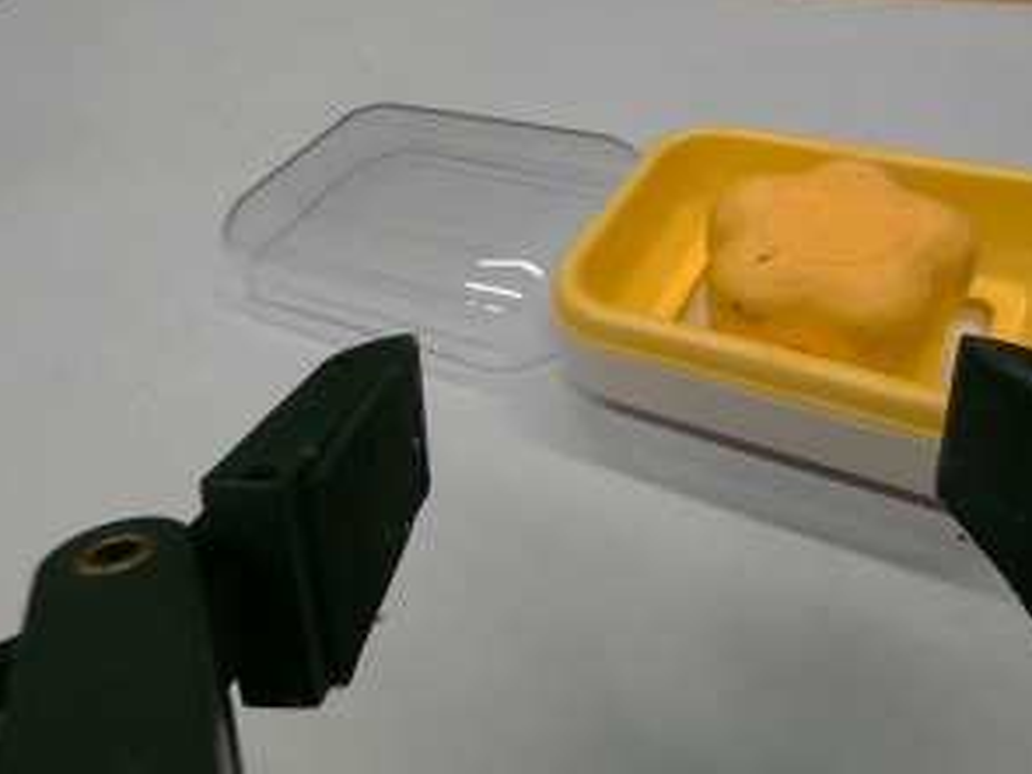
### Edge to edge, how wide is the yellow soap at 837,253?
6.1cm

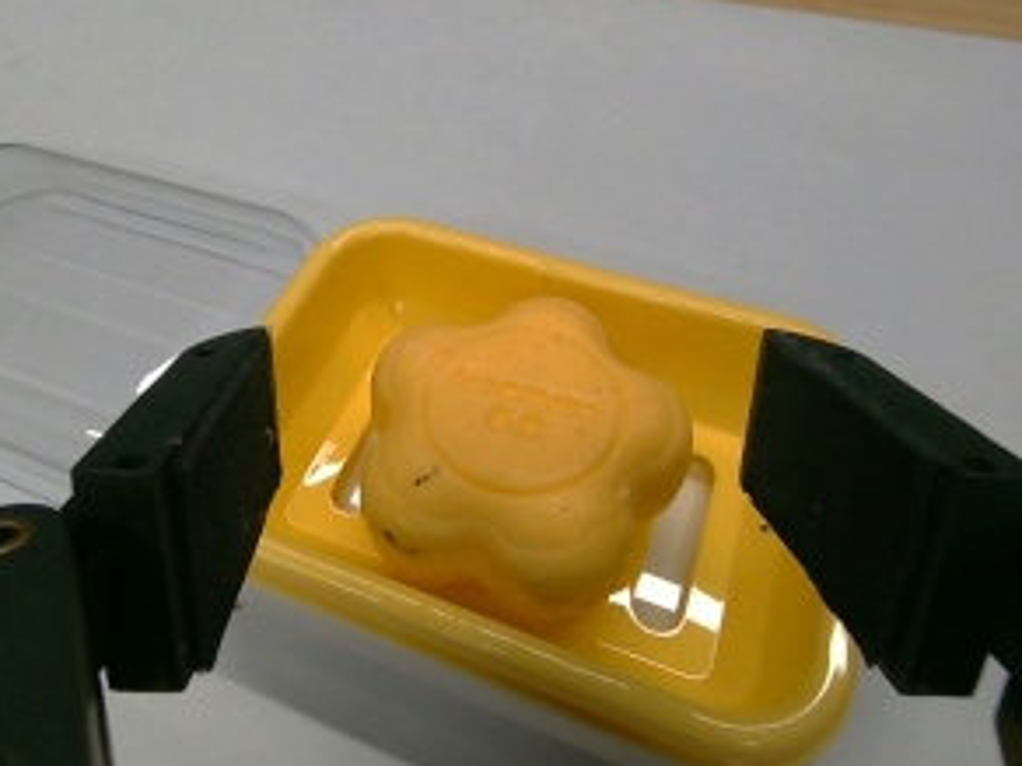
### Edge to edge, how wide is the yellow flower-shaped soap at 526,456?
5.8cm

